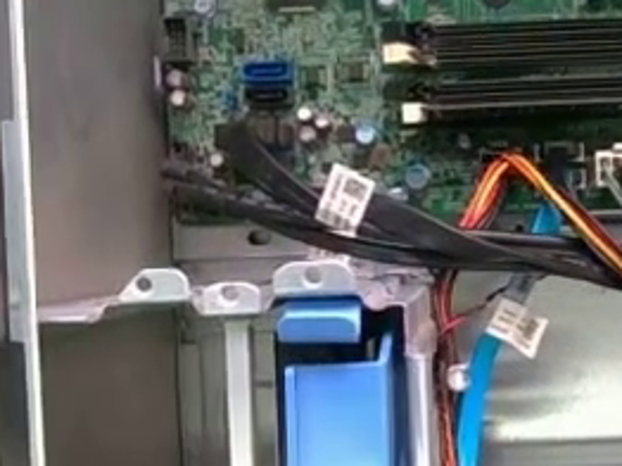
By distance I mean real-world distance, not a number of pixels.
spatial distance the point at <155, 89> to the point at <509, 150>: 0.13 metres
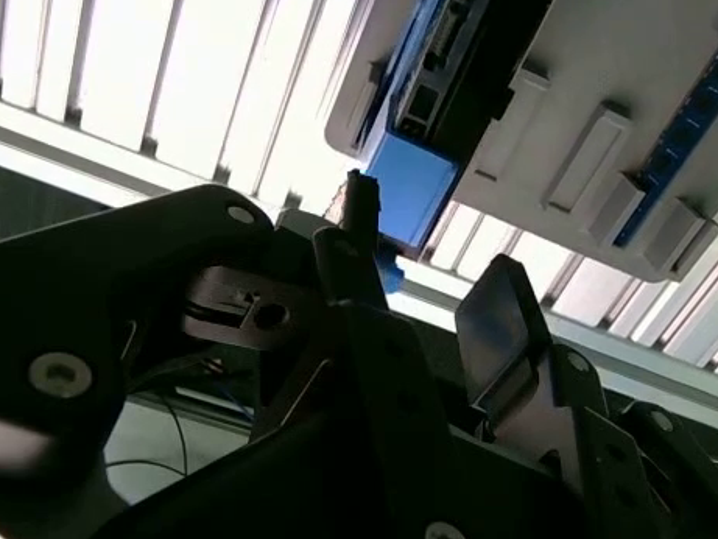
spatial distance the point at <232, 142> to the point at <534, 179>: 0.16 metres
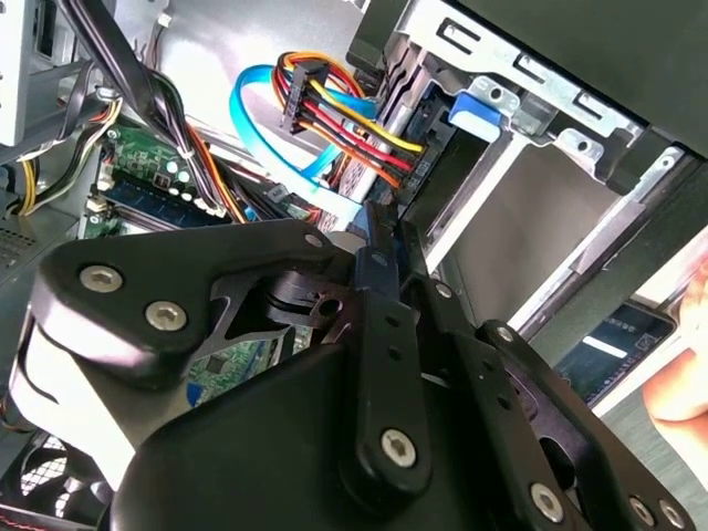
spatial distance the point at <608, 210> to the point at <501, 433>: 0.11 metres
